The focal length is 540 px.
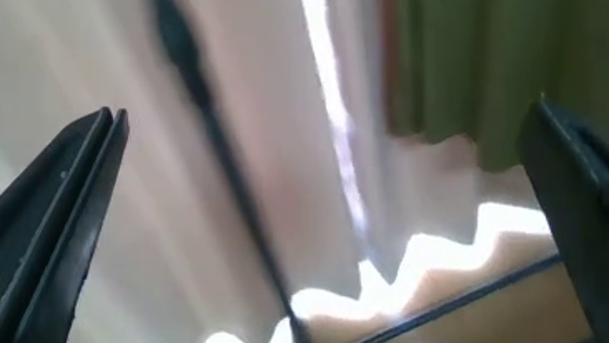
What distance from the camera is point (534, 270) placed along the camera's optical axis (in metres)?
1.036

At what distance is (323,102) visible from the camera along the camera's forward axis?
26.96 inches

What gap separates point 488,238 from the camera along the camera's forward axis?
108.1cm

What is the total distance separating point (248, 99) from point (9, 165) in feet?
0.954

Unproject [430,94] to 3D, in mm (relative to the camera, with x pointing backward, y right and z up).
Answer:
(-670, 153, 96)

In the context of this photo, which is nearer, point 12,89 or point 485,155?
point 12,89

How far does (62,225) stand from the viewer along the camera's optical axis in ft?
0.364

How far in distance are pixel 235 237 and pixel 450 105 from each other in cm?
37.3

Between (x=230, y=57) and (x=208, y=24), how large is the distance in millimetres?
52

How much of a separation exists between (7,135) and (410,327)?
2.471 ft

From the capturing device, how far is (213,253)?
80.5 centimetres

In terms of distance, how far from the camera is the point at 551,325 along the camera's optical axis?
968 mm

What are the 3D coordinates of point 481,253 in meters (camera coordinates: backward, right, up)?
(-1.070, 0.339, -0.157)

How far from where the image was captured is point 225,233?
0.805 meters

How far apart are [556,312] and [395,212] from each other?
35.3 centimetres

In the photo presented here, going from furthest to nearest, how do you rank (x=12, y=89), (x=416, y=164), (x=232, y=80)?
(x=416, y=164) > (x=232, y=80) > (x=12, y=89)

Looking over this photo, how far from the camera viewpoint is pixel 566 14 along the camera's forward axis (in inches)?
20.15

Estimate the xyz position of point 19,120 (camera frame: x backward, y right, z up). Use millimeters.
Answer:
(-554, -300, 54)

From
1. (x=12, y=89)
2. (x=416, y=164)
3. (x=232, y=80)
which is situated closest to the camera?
(x=12, y=89)

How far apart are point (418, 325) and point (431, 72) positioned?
0.541 metres

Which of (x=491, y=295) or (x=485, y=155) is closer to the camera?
(x=485, y=155)

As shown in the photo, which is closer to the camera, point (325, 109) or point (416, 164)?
point (325, 109)

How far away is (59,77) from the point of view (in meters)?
0.566
